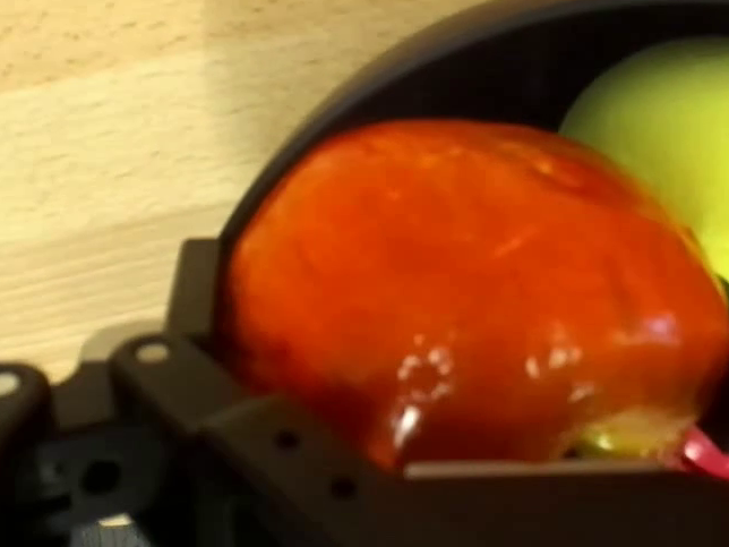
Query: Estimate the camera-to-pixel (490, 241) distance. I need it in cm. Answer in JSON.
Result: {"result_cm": 12.2}
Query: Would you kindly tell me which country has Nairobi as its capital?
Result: Kenya
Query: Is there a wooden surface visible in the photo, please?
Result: Yes, a light wooden surface is visible.
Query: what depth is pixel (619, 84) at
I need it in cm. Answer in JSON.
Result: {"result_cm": 16.2}
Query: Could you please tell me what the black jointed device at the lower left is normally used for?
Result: It is a gripper, normally used for grasping and moving objects.
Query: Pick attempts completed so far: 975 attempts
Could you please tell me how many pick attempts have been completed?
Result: 975 attempts
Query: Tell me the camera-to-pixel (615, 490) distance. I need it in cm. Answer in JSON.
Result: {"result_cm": 9.5}
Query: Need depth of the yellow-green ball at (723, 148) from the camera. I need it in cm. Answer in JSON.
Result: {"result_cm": 14.9}
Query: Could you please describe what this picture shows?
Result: A close-up shows a shiny red-orange rounded object and a yellow-green one in a dark round container on a light wooden surface, with black gripper parts at the lower edge.
